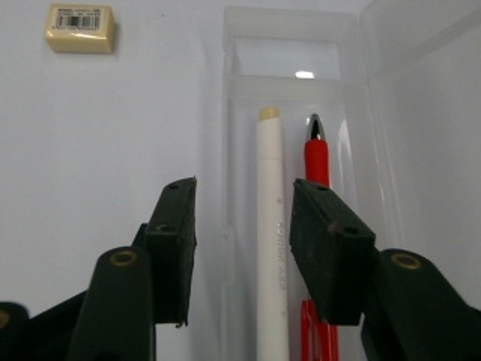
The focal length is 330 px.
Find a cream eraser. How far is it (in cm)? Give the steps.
Pixel: (80, 24)
Edges: (45, 27), (114, 29)
Apparent size = sqrt((114 - 45)^2 + (29 - 27)^2) = 69 px
Actual size: about 3.5 cm
Distance = focal length * actual size / apparent size = 330 * 3.5 / 69 = 16.7 cm
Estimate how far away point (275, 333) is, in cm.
13.6
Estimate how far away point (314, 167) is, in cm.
15.5
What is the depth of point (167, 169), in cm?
16.3
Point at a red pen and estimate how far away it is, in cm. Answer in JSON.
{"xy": [319, 334], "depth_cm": 13.4}
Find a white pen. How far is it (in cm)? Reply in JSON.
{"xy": [272, 339], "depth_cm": 13.6}
